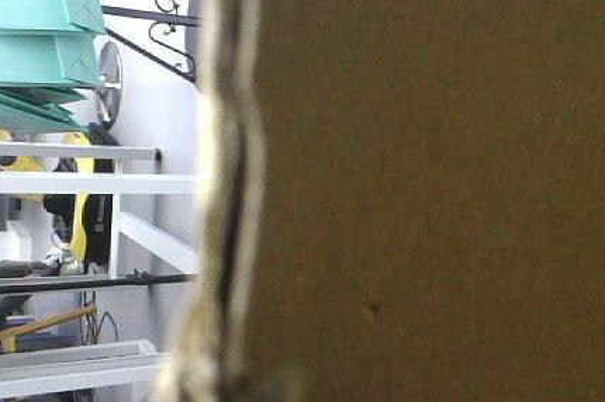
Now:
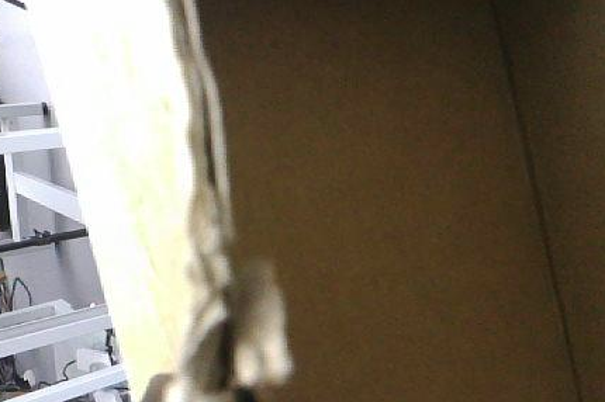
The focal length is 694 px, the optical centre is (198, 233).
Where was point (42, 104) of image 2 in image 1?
[156, 151]
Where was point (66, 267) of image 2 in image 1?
[156, 310]
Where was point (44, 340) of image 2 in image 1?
[124, 378]
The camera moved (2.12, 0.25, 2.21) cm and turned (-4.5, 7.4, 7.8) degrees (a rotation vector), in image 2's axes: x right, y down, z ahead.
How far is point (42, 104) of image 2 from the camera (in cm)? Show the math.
In image 1: (156, 151)
Lens distortion: small
With the camera's turn undone = (156, 151) rotated by (4.5, -7.4, -7.8) degrees = (49, 106)
Disparity in x = 49 - 42 = 7 px, too small to triangulate
Depth ≈ 291.7 cm
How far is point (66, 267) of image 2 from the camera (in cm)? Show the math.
In image 1: (156, 310)
Lens distortion: small
With the camera's turn undone = (156, 310) rotated by (4.5, -7.4, -7.8) degrees = (73, 267)
Disparity in x = 73 - 66 = 7 px, too small to triangulate
Depth ≈ 296.4 cm
